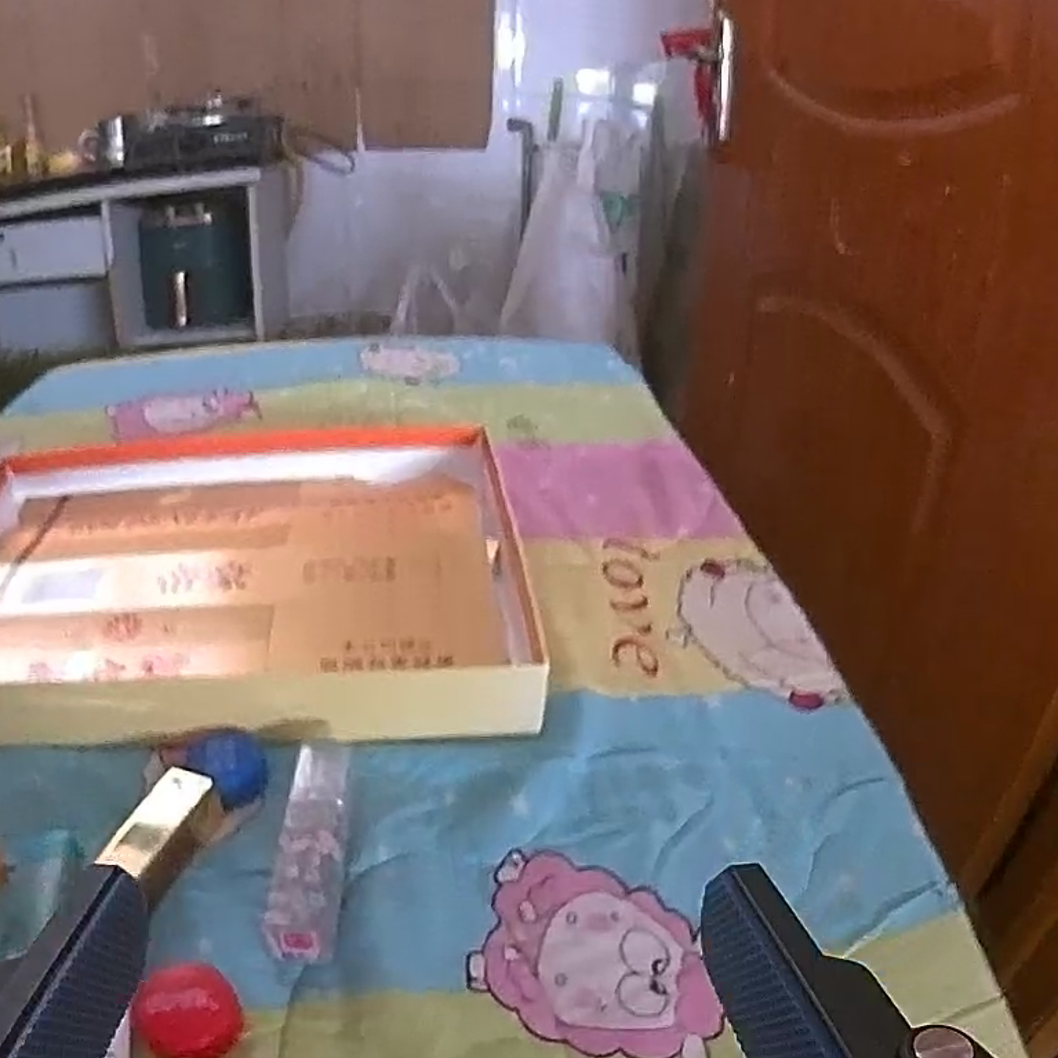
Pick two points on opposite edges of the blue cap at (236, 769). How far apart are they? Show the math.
True size ≈ 3.1 cm
Opposite edges: (203, 736), (263, 796)
Size in the image = √((263 - 203)² + (796 - 736)²) = 85 px
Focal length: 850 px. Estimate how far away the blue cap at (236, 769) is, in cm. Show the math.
Distance from the camera = focal length × true size / size in the image = 850 × 3.1 / 85 = 31.0 cm
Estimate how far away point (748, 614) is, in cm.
39.3
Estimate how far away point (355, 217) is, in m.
1.997
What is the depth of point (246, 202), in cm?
166.6
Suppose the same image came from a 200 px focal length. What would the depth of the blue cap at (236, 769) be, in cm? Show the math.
Distance from the camera = focal length × true size / size in the image = 200 × 3.1 / 85 = 7.3 cm
